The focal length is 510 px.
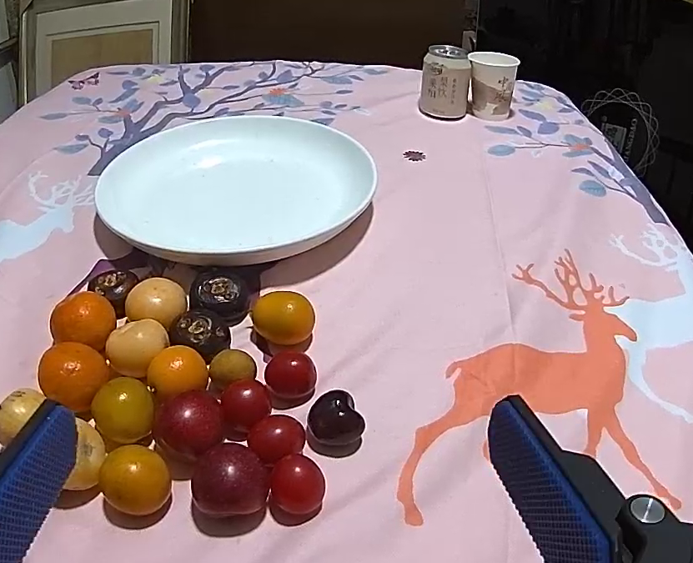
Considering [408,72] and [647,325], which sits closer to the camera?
[647,325]

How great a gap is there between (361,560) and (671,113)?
1650 millimetres

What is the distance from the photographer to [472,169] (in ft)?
1.80

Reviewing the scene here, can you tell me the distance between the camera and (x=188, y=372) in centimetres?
28.3

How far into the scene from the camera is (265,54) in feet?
4.77

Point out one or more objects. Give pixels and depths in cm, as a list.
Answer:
- dark cherry (334, 416): 27.4 cm
- red plums (230, 479): 22.7 cm

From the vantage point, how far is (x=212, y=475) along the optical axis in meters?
0.23

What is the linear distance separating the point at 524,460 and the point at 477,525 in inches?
6.77

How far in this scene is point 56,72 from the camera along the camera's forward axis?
55.73 inches

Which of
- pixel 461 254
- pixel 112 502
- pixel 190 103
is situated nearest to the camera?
pixel 112 502

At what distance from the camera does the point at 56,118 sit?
24.40 inches

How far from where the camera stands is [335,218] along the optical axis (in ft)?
1.45

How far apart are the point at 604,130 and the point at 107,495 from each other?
5.228ft

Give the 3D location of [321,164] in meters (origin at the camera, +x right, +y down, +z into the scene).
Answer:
(-0.024, -0.118, 0.513)

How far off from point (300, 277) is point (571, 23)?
1.30 m

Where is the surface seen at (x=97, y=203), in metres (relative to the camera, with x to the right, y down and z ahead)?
(-0.211, -0.066, 0.399)

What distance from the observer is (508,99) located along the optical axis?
65.2cm

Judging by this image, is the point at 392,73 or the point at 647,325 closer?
the point at 647,325
